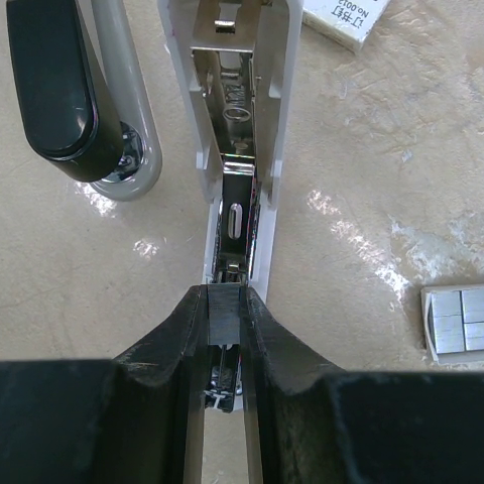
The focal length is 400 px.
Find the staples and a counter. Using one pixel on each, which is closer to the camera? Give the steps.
Staples: at (225, 303), depth ≈ 14.7 cm
Counter: at (18, 282), depth ≈ 19.8 cm
Depths: 14.7 < 19.8
Answer: staples
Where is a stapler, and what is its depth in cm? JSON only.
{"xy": [238, 151], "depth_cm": 12.4}
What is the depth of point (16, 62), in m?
0.134
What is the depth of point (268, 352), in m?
0.084
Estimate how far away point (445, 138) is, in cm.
17.2
